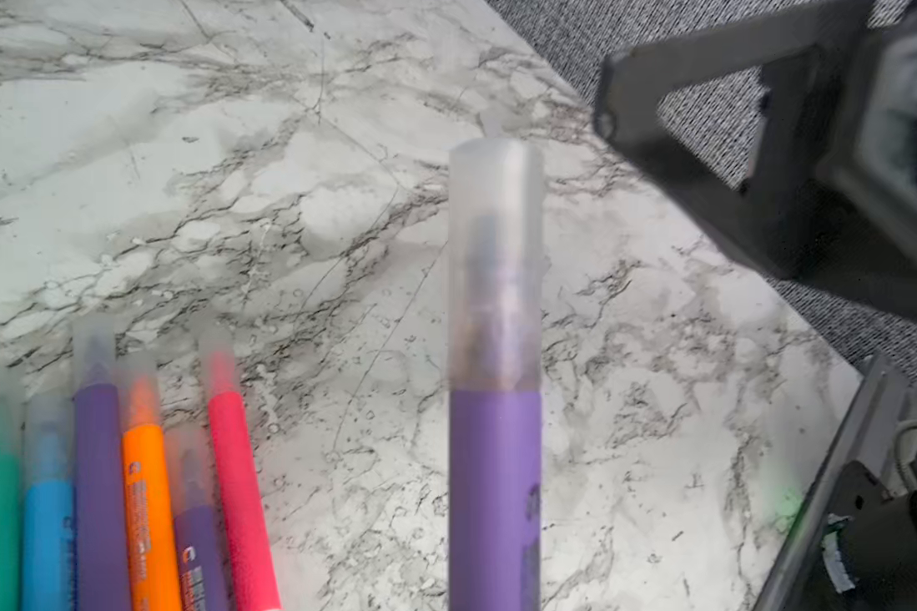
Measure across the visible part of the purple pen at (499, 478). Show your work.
Physical span ≈ 1.3 cm
Opposite edges: (449, 478), (539, 478)
Span in the image = 539 - 449 = 90 px
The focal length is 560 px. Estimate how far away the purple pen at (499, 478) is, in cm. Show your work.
Distance = focal length · physical span / span in the image = 560 · 1.3 / 90 = 8.1 cm
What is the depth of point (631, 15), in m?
0.66
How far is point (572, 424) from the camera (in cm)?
35.0
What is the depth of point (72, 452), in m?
0.22
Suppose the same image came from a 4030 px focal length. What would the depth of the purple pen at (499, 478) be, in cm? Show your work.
Distance = focal length · physical span / span in the image = 4030 · 1.3 / 90 = 58.2 cm
